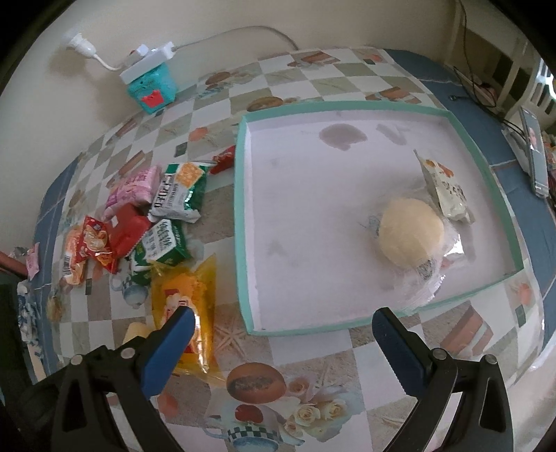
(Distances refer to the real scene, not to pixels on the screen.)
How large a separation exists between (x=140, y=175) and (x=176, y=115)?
0.167 m

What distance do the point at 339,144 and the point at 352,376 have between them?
232mm

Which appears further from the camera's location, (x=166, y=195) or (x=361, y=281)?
(x=166, y=195)

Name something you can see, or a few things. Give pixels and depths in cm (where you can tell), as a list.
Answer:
- phone (535, 153)
- small packet (444, 187): 14.3 cm
- teal box (152, 87): 26.1 cm
- teal-rimmed tray (243, 243): 17.0 cm
- wrapped round bun (411, 233): 13.2 cm

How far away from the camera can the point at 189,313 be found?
9.7 cm

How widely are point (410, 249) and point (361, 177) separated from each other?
0.100m

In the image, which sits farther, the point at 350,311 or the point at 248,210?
the point at 248,210

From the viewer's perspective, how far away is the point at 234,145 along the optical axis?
0.788 feet

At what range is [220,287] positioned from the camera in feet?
0.613

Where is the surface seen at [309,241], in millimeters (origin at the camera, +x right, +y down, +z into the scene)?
(24, -3, 186)

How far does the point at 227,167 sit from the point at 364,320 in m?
0.208

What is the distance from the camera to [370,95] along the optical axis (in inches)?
9.55

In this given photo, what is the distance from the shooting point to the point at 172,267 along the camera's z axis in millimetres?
186

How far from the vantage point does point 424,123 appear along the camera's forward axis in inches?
8.36

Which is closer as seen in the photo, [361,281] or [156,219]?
[361,281]

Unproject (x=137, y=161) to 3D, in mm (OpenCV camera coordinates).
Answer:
(-233, -136, 268)

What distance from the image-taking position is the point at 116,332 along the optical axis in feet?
0.607

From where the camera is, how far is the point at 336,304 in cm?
16.6
